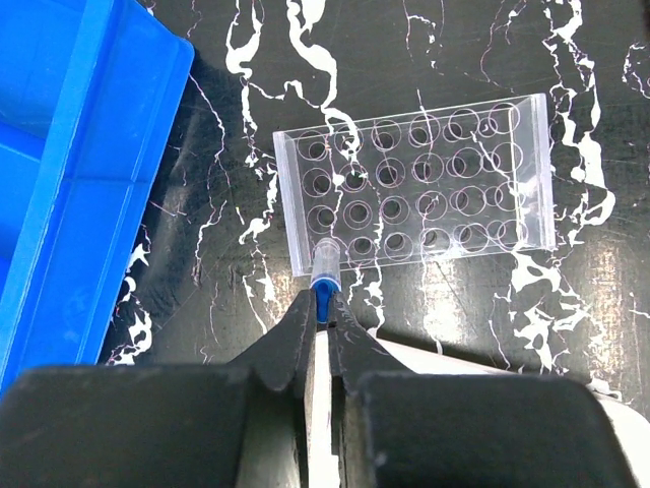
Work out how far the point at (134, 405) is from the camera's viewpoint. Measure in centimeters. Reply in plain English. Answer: The range from the camera to the point at (134, 405) is 3.2 cm.
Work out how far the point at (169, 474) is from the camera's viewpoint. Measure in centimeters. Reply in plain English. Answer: The range from the camera to the point at (169, 474) is 3.4 cm.
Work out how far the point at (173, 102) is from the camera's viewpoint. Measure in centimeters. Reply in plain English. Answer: The range from the camera to the point at (173, 102) is 22.8 cm.
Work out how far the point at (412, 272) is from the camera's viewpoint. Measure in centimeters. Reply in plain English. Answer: The range from the camera to the point at (412, 272) is 23.7 cm.
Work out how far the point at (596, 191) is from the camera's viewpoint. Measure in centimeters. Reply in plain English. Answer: The range from the camera to the point at (596, 191) is 22.1 cm.
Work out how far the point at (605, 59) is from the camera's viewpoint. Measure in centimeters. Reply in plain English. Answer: The range from the camera to the point at (605, 59) is 21.2 cm.
